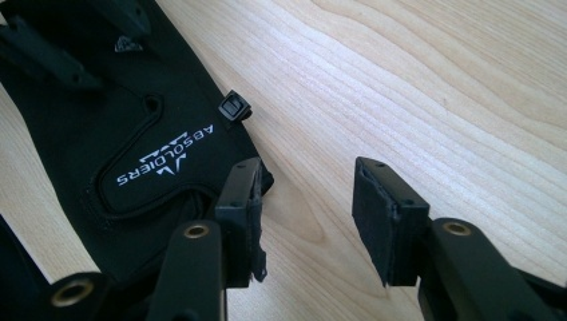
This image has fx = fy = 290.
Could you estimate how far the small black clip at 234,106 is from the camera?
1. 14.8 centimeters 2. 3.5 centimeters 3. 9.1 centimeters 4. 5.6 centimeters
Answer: 1. 14.8 centimeters
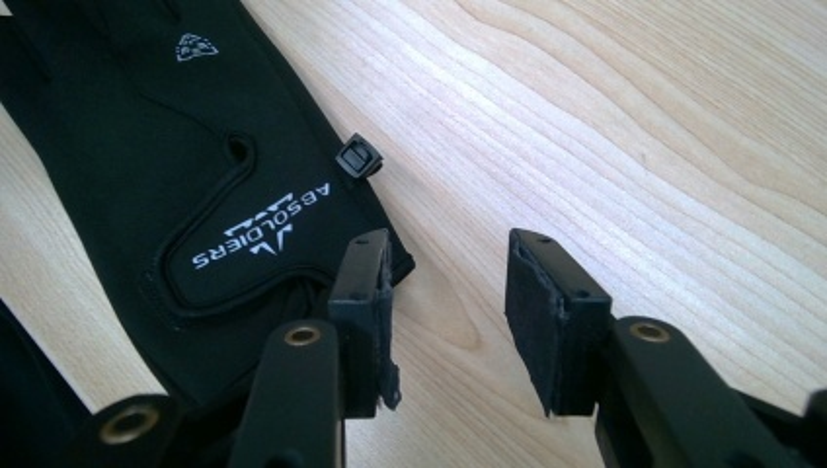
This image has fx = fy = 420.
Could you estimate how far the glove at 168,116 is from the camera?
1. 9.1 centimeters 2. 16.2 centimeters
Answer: 2. 16.2 centimeters
